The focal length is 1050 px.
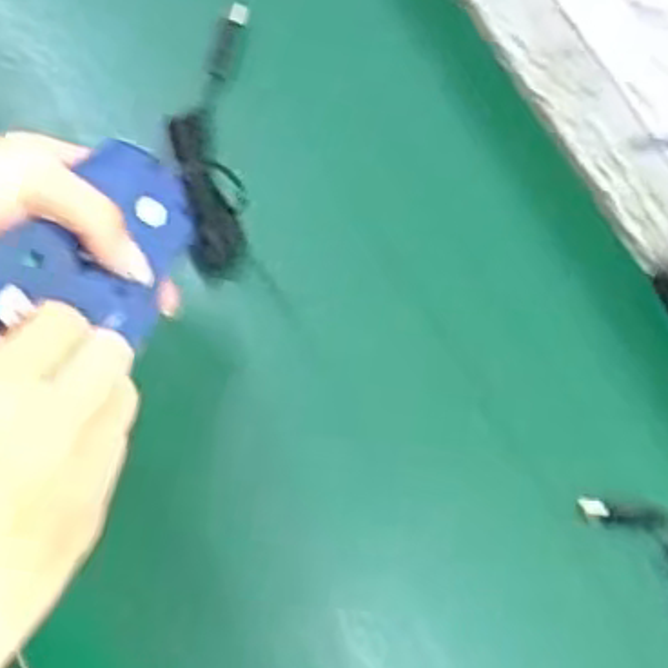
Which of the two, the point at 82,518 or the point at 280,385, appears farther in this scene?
the point at 280,385

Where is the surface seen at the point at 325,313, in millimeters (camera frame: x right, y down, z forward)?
(-5, -12, 605)

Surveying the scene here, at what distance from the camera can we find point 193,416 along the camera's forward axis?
23.70 inches

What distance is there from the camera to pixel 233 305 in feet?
1.985

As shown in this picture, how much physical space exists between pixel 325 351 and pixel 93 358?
24.6 cm

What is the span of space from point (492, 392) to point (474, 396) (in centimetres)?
1.0

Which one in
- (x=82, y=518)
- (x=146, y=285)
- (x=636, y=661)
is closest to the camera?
(x=82, y=518)

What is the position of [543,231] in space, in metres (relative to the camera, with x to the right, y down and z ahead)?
(0.122, -0.060, 0.606)

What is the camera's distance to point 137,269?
43.5 centimetres

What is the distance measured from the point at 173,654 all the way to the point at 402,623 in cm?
12.4

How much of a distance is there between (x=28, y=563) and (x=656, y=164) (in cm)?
44.2

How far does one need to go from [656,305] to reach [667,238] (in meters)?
0.044

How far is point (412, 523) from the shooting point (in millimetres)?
590

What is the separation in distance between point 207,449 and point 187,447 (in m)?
0.011

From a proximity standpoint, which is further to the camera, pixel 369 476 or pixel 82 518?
pixel 369 476

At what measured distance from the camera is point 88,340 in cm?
37.3

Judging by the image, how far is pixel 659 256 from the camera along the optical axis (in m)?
0.602

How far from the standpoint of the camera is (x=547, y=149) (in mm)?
622

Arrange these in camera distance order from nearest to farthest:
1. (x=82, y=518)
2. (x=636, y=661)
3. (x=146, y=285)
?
(x=82, y=518) < (x=146, y=285) < (x=636, y=661)

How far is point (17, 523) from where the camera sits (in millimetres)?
337

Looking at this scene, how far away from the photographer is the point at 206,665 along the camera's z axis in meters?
0.580

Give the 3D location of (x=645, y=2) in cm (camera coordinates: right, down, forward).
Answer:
(19.5, -20.7, 63.8)

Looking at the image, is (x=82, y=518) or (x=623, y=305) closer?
(x=82, y=518)
